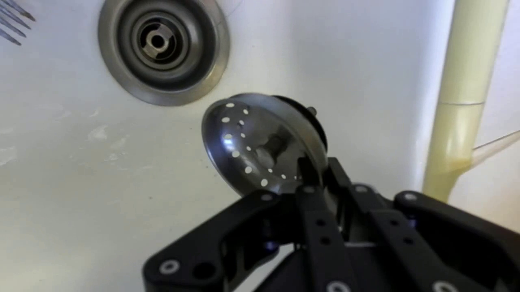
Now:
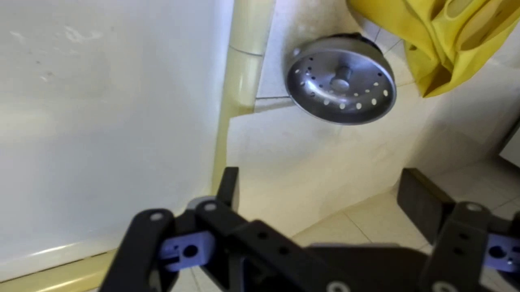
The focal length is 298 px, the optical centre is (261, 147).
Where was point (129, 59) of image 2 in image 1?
hidden
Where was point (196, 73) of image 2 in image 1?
[387, 140]
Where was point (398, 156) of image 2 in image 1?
out of view
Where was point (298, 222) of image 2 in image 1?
hidden
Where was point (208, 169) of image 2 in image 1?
hidden
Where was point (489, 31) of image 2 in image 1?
out of view
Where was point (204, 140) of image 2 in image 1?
hidden
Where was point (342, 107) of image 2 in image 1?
out of view
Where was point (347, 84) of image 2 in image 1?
out of view
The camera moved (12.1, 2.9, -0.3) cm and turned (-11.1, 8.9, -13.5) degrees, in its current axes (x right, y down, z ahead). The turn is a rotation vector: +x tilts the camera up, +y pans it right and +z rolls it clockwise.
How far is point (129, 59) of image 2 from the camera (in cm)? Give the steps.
In image 1: hidden, so can't triangulate
Depth by eye ≈ 33.2 cm
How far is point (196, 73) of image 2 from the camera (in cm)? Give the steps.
In image 1: (387, 140)
Lens distortion: small
Without the rotation = (387, 140) rotated by (11.1, -8.9, 13.5) degrees = (342, 107)
Parallax in x = 342 - 196 = 146 px
Pixels from centre = 342 - 261 = 81 px
Depth = (focal length * move right - pixels from centre * move ahead) / parallax = (298 * 12.1 - 81 * (-0.3)) / 146 = (3605.8 - (-24.3)) / 146 = 3630.1 / 146 = 24.9 cm
